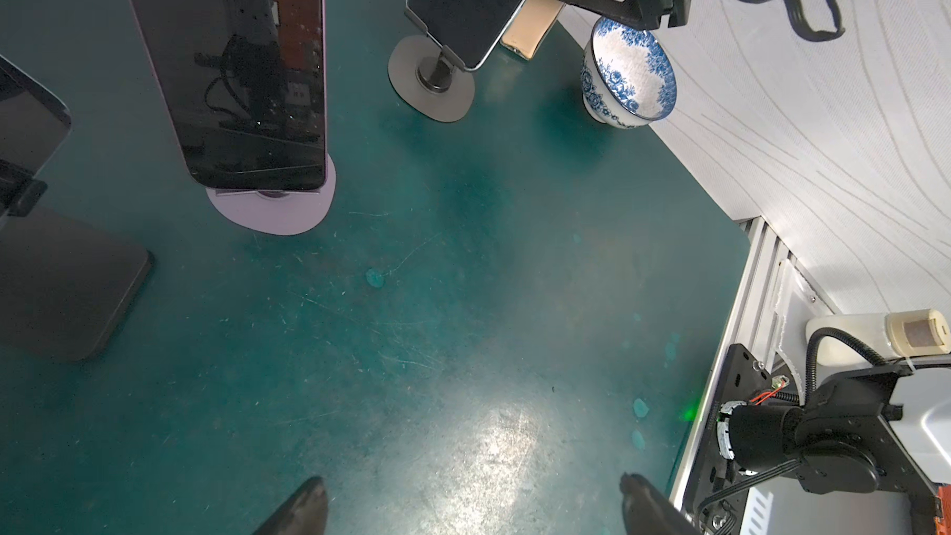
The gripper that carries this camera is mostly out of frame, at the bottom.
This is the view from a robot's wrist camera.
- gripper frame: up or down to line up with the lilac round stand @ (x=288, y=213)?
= up
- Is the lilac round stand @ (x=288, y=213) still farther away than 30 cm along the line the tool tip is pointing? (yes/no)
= no
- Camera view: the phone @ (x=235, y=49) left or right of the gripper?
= left
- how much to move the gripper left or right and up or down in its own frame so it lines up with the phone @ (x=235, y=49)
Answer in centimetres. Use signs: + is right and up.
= -10.5, 10.9
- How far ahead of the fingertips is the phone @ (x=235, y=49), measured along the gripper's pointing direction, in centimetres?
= 12.8
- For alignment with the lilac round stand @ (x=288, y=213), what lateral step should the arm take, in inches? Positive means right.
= -5.3
